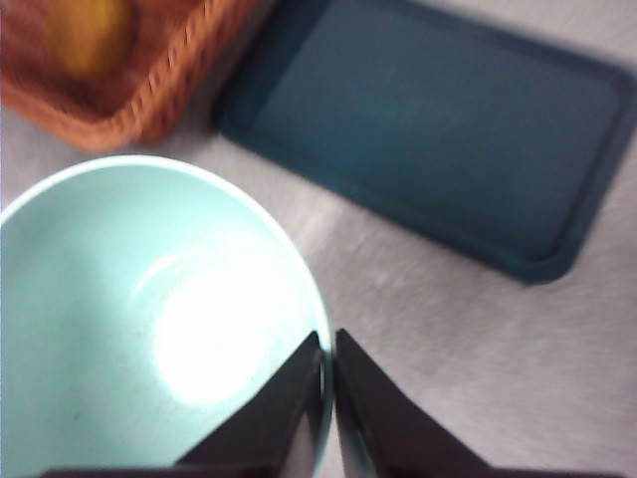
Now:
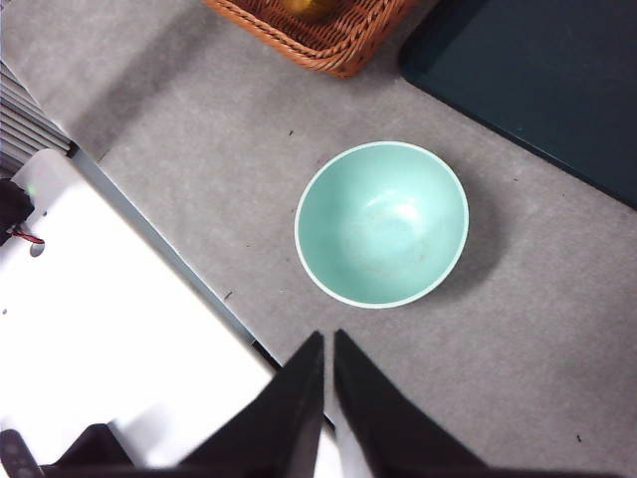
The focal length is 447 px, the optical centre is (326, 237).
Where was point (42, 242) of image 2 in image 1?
out of view
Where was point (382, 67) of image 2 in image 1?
[195, 125]
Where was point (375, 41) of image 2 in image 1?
[179, 95]
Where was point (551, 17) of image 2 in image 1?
[372, 53]
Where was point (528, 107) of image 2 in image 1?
[360, 160]
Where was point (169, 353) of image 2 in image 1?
out of view
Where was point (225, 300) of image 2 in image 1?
hidden
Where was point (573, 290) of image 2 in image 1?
[438, 372]
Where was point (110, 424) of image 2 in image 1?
out of view
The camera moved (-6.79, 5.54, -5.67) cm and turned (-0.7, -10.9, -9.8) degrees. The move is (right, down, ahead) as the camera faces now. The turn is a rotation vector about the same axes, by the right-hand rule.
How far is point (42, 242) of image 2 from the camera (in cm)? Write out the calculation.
Match in image 1: out of view, so can't triangulate
Depth ≈ 47.0 cm
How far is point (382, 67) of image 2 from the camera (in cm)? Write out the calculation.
Match in image 1: (195, 125)
Lens distortion: small
Corrected for the turn = (195, 125) rotated by (0.7, 10.9, 9.8) degrees = (303, 110)
Parallax in x = 303 − 382 = -79 px
Pixels from centre = 303 − 326 = -23 px
Depth = (focal length × move right − pixels from centre × move ahead) / parallax = (447 × (-6.79) − (-23) × (-5.67)) / (-79) = (-3035.13 − 130.41) / (-79) = -3165.54 / (-79) = 40.1 cm
